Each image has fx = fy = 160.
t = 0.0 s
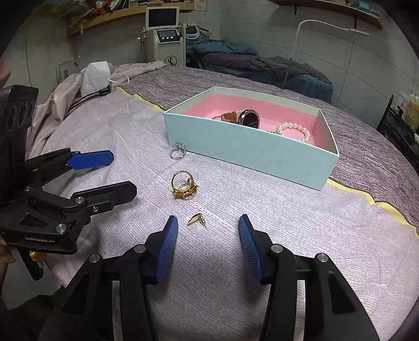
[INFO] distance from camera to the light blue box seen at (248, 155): 16.2 centimeters
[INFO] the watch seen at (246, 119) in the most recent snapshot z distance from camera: 20.5 centimeters
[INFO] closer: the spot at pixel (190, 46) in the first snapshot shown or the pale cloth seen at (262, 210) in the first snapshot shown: The pale cloth seen at (262, 210) in the first snapshot shown
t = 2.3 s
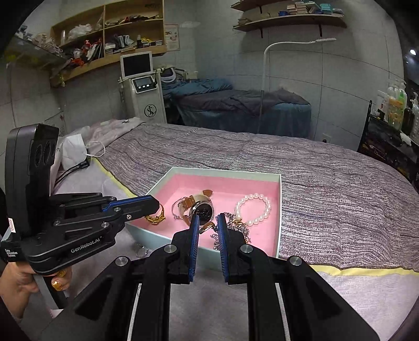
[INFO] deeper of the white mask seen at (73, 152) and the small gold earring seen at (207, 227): The white mask
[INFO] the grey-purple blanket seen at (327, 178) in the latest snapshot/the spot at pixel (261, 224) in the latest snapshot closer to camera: The spot at pixel (261, 224) in the latest snapshot
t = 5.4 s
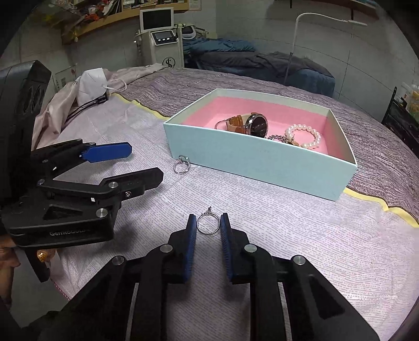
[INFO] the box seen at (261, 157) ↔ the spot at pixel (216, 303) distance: 12.2 centimeters
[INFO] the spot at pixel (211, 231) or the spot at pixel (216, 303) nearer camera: The spot at pixel (216, 303)
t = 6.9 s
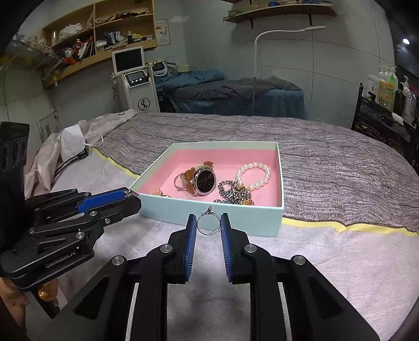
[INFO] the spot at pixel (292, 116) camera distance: 95.5 centimeters
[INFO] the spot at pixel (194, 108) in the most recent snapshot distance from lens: 134.5 centimeters
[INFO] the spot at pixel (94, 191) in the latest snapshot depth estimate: 27.4 centimeters
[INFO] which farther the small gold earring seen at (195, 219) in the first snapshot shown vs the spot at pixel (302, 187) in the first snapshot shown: The spot at pixel (302, 187) in the first snapshot shown
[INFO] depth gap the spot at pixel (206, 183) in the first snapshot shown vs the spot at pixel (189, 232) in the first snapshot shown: 3.7 centimeters
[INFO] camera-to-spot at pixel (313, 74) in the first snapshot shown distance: 72.0 centimeters
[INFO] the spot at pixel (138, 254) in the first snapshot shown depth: 6.8 centimeters
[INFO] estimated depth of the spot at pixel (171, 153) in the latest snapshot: 30.5 centimeters
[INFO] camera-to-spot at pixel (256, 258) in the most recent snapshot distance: 7.0 centimeters
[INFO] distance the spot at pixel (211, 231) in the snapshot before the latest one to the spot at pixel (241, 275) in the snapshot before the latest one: 6.0 centimeters
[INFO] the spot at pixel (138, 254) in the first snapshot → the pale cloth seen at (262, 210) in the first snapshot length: 10.5 centimeters
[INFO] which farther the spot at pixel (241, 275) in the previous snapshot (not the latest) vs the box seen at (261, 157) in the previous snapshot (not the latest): The box seen at (261, 157) in the previous snapshot (not the latest)
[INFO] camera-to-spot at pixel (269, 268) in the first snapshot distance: 6.5 centimeters
